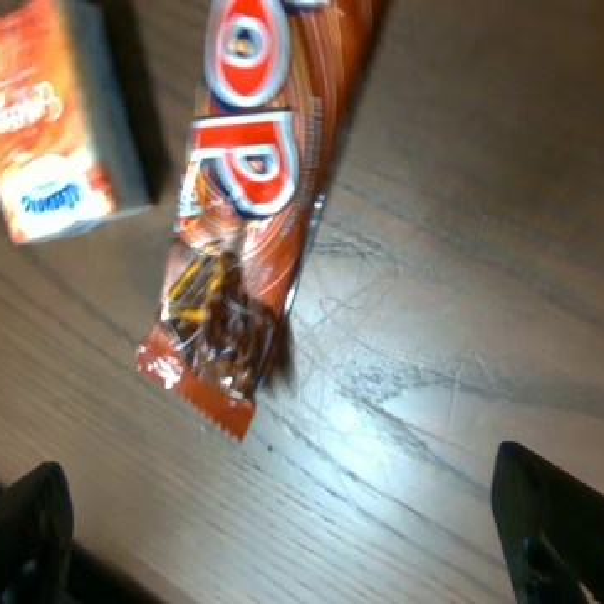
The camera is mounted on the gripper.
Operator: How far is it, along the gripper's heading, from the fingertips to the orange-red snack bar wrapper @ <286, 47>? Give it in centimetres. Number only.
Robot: 9.6
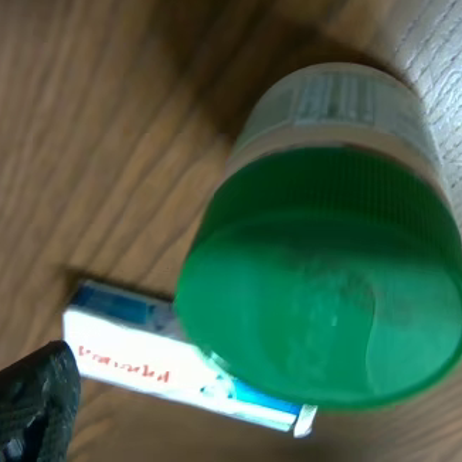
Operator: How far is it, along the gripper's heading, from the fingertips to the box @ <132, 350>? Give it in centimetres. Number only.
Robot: 9.8
